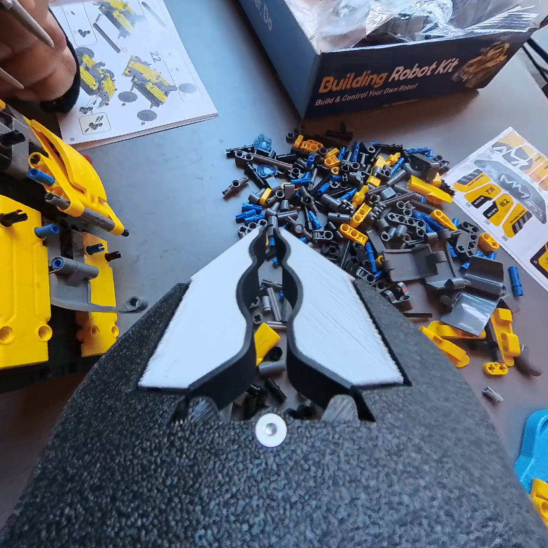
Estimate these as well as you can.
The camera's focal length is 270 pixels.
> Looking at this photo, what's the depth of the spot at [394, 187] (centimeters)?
Around 22.3 centimeters.
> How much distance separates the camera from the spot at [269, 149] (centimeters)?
Roughly 22.5 centimeters from the viewpoint.
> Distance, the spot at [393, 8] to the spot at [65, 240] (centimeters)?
Approximately 32.1 centimeters.
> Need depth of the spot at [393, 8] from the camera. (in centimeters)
Approximately 22.6 centimeters.
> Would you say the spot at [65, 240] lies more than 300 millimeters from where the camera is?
No
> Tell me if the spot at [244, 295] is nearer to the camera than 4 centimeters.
No
